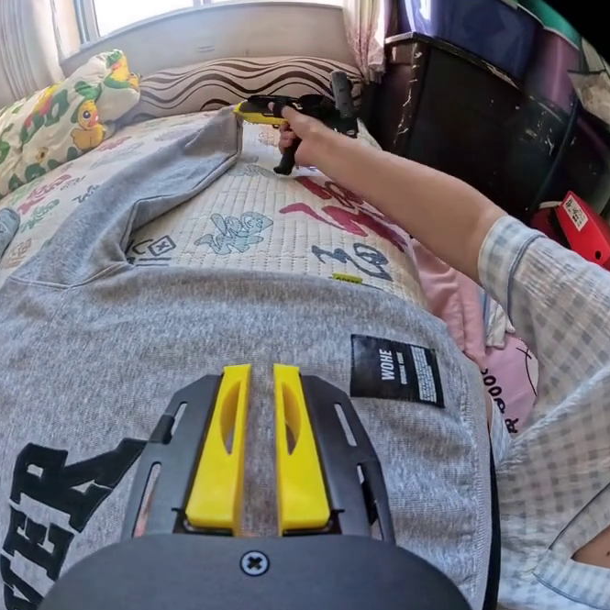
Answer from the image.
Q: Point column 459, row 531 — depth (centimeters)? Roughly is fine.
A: approximately 13 cm
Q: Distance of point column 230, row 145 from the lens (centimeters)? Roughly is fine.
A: approximately 54 cm
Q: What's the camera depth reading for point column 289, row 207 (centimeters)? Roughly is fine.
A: approximately 40 cm
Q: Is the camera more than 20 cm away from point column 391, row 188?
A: yes
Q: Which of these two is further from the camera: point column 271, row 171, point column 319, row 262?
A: point column 271, row 171
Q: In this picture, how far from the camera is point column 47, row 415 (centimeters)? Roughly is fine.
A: approximately 14 cm
